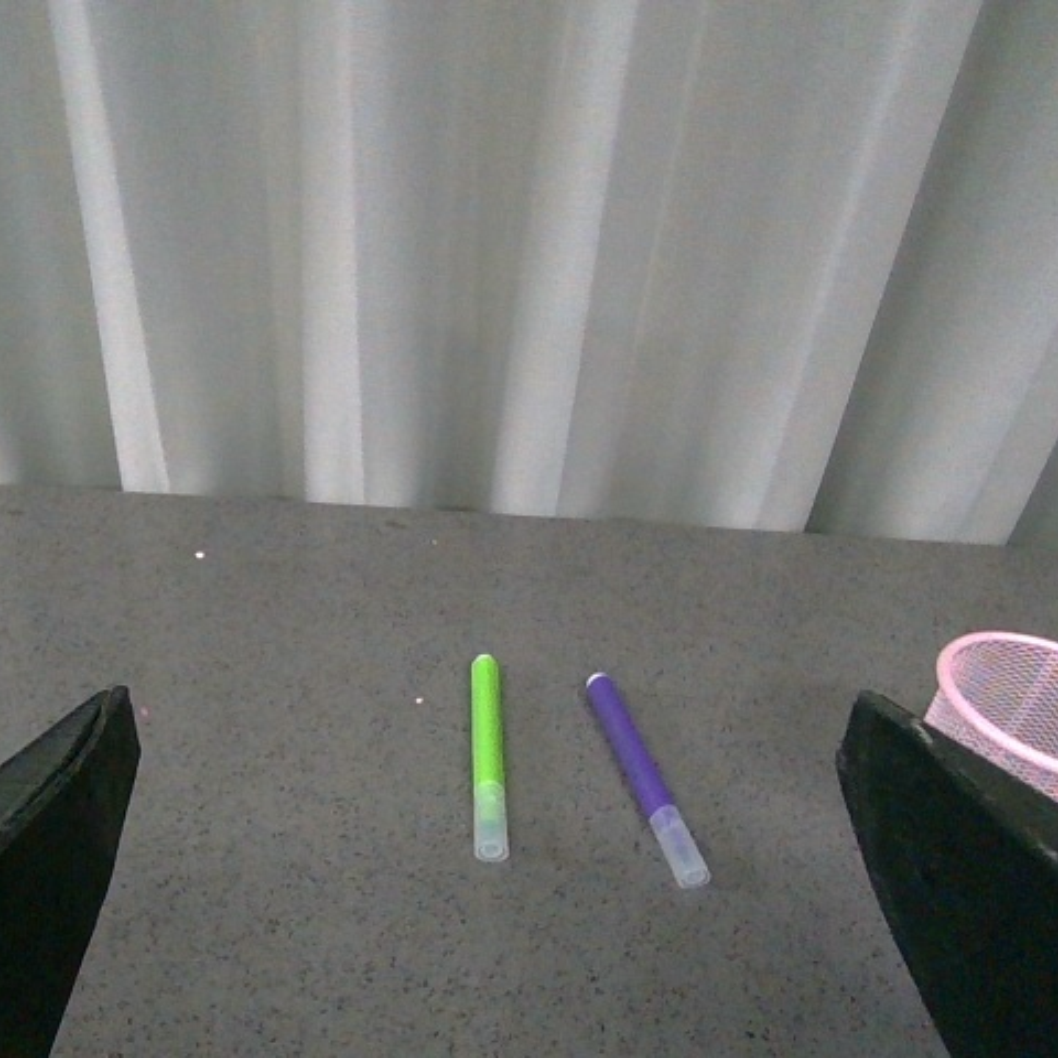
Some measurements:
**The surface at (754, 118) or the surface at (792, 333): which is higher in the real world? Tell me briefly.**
The surface at (754, 118) is higher.

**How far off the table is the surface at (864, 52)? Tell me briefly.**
It's 32.2 centimetres up.

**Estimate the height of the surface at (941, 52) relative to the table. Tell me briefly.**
It's 32.4 centimetres up.

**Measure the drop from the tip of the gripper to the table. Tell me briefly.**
The drop is 26.1 centimetres.

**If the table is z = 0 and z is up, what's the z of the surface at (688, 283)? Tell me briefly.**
It's 17.7 centimetres up.

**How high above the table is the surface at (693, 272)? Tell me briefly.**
It's 18.5 centimetres up.

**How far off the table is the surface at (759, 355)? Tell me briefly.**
Its height is 13.5 centimetres.

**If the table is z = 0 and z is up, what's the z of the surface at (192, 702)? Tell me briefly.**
Its height is 0.0 centimetres.

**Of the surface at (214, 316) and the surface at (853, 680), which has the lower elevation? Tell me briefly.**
It's the surface at (853, 680).

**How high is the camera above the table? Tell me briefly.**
The camera is at 33.1 centimetres.

